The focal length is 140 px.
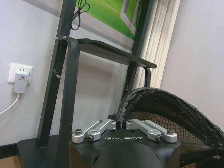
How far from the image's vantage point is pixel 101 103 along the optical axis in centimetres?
100.7

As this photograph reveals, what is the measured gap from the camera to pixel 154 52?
1071 millimetres

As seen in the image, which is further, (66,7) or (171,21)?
(171,21)

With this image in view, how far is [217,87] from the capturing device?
1.009 meters

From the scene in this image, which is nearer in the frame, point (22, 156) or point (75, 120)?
point (22, 156)

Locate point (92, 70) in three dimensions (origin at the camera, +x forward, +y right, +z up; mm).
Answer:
(879, -122, 99)

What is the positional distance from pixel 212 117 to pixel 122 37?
0.889 m

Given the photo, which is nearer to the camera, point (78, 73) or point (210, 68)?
point (78, 73)

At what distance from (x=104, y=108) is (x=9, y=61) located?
65.8cm

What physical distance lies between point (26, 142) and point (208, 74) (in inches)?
49.45

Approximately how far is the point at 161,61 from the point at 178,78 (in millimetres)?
207

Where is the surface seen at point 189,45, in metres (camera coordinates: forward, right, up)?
(1.157, 0.651, 0.348)

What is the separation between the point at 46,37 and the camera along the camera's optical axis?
0.643 meters

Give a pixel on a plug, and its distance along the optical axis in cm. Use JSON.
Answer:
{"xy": [19, 78], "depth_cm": 57.3}

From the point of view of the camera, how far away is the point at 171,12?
1.129 m

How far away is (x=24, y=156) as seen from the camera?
0.545 m

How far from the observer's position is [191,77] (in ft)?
3.705

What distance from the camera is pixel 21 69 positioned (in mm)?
591
